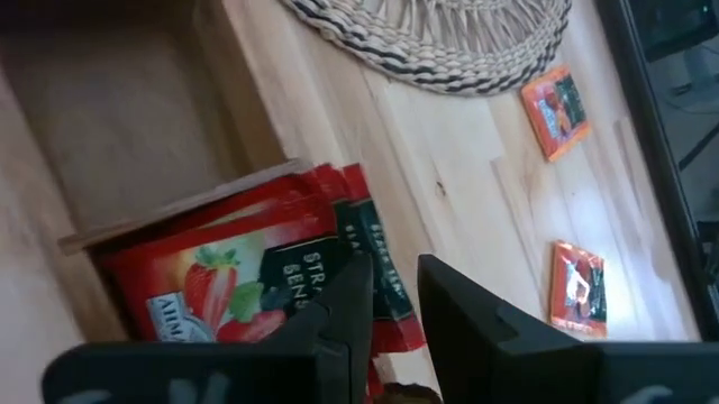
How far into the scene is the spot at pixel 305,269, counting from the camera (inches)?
4.5
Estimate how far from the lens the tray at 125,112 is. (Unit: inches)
5.6
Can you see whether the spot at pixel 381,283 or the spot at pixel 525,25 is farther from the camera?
spot at pixel 525,25
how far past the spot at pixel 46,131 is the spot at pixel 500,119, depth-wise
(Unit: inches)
5.5
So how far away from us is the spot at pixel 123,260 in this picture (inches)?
4.6
